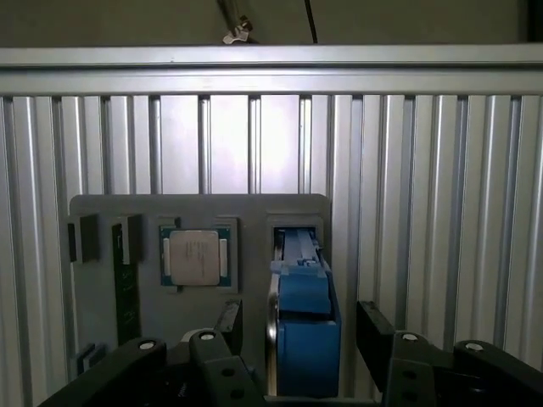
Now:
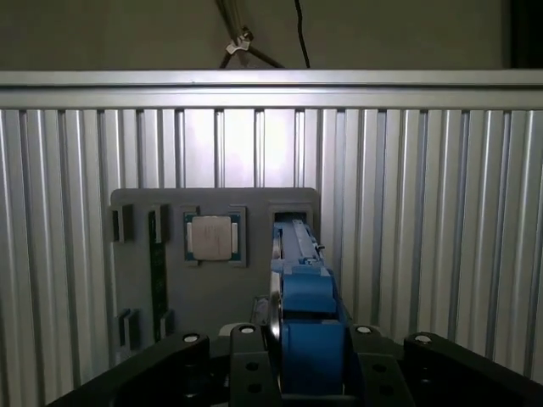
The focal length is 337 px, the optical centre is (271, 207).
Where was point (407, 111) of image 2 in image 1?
[441, 97]
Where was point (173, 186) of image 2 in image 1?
[147, 192]
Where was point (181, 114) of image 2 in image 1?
[158, 102]
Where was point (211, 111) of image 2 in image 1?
[194, 98]
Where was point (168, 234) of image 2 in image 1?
[141, 252]
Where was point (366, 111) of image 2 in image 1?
[389, 97]
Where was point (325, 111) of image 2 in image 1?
[337, 98]
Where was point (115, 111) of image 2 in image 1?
[75, 99]
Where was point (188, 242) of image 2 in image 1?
[165, 263]
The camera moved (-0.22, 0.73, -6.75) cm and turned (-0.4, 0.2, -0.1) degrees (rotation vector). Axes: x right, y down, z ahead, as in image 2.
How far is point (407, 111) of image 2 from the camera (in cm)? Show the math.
In image 1: (441, 97)
Lens distortion: small
With the camera's turn undone = (441, 97) rotated by (0.4, -0.2, 0.1) degrees = (440, 95)
Parallax in x = 440 - 407 = 33 px
Pixels from centre = 440 - 271 = 169 px
Depth = (focal length × move right - pixels from centre × move ahead) / parallax = (337 × (-0.22) - 169 × (-6.75)) / 33 = (-74.14 - (-1140.75)) / 33 = 1066.61 / 33 = 32.3 cm
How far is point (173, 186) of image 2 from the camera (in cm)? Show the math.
In image 1: (147, 192)
Lens distortion: small
With the camera's turn undone = (147, 192) rotated by (0.4, -0.2, 0.1) degrees = (146, 189)
Parallax in x = 146 - 173 = -27 px
Pixels from centre = 146 - 271 = -125 px
Depth = (focal length × move right - pixels from centre × move ahead) / parallax = (337 × (-0.22) - (-125) × (-6.75)) / (-27) = (-74.14 - 843.75) / (-27) = -917.89 / (-27) = 34.0 cm
